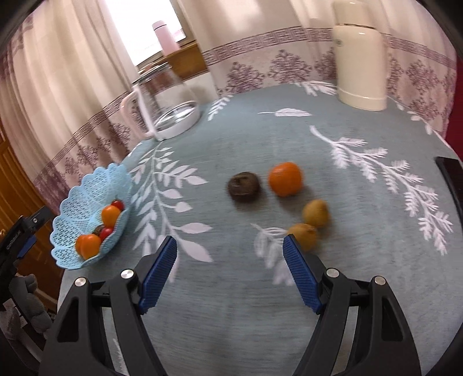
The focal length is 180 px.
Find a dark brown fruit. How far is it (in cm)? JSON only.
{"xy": [243, 187], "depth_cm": 19.9}
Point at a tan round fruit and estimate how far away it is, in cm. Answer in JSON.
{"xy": [306, 235], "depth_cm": 13.5}
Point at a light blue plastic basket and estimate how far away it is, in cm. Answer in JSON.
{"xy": [79, 217], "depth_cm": 27.2}
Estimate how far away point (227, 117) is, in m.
0.386
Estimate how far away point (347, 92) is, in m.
0.273
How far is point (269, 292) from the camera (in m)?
0.132
